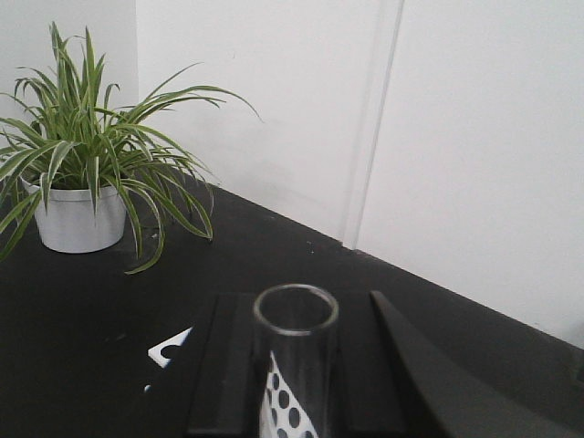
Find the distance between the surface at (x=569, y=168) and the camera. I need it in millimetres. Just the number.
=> 675
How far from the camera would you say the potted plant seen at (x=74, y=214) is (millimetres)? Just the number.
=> 764
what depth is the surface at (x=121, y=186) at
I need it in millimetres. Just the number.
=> 683
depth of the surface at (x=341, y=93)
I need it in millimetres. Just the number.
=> 877
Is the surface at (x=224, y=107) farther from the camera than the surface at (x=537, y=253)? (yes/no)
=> yes
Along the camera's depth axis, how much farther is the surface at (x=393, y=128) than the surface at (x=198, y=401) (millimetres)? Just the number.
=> 750
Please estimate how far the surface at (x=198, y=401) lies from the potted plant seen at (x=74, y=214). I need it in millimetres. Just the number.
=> 768
